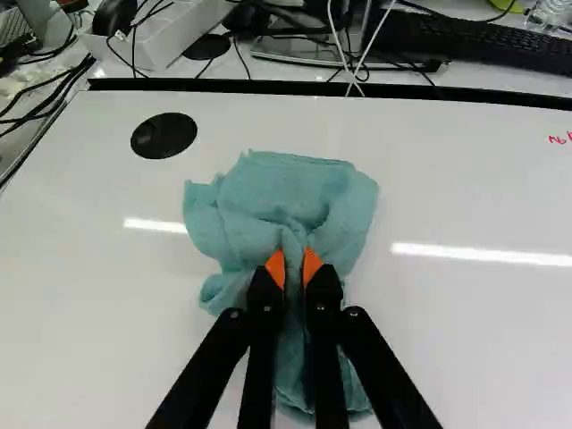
Depth of the spot at pixel 478,385 from the viewer in cm?
Answer:
16.7 cm
camera to the spot at pixel 497,17 distance pls
I need it in cm.
Answer:
42.1 cm
How much distance lies between the spot at pixel 289,80 and the spot at pixel 478,385, point to point in cm?
Answer:
42.7 cm
In terms of distance from the camera, does the spot at pixel 87,300 exceed the spot at pixel 159,398?
Answer:
Yes
Tell me the distance from the viewpoint to the spot at pixel 289,80. I need it in cm.
Answer:
33.7 cm
Looking at this photo, what's the depth of the spot at pixel 323,108 in cm?
Answer:
31.4 cm
How far away from the viewer does the spot at pixel 204,380 sit in cm?
Answer:
9.0 cm
